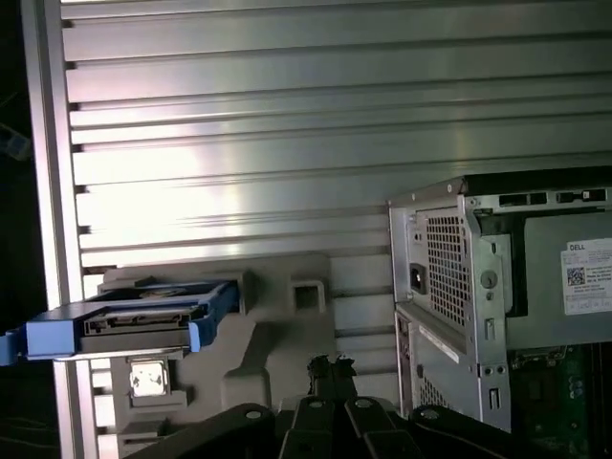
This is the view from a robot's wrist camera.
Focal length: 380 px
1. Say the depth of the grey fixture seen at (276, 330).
Around 0.37 meters
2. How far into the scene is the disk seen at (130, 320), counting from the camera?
Around 0.22 meters
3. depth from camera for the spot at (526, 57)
Around 0.37 meters
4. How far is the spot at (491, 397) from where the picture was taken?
Around 0.20 meters
